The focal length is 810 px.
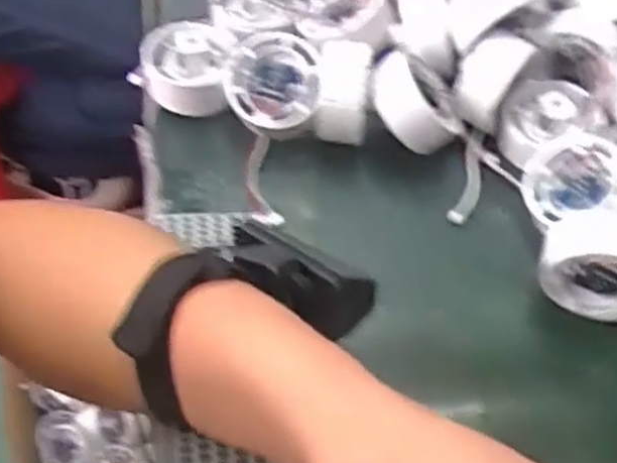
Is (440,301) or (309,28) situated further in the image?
(309,28)

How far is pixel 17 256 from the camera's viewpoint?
1.172 feet

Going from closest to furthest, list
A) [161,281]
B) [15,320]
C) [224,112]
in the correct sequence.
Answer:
[161,281] → [15,320] → [224,112]

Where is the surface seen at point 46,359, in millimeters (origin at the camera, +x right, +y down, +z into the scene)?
(-115, 56, 358)

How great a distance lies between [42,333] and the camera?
353 mm

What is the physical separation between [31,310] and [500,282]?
232 millimetres

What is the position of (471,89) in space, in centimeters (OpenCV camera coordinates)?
(9.0, -7.9, 44.7)

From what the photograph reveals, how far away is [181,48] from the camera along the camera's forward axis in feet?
1.593

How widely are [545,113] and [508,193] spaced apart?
0.050 m

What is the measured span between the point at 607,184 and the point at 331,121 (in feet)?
0.496

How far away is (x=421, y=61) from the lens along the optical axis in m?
0.460

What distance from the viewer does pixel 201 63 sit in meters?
0.482

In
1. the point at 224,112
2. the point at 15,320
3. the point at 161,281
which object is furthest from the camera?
the point at 224,112

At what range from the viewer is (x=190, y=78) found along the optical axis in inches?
18.75

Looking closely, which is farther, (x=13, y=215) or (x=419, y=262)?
(x=419, y=262)

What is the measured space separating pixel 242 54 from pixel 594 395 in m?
0.265

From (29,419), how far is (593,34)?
78.4 cm

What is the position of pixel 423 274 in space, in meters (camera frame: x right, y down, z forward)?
(0.062, 0.023, 0.432)

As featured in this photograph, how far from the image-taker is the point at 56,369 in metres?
0.358

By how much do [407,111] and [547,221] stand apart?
0.319ft

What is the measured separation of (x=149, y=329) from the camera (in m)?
0.307

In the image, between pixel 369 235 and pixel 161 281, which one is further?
pixel 369 235

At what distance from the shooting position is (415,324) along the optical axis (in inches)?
16.53
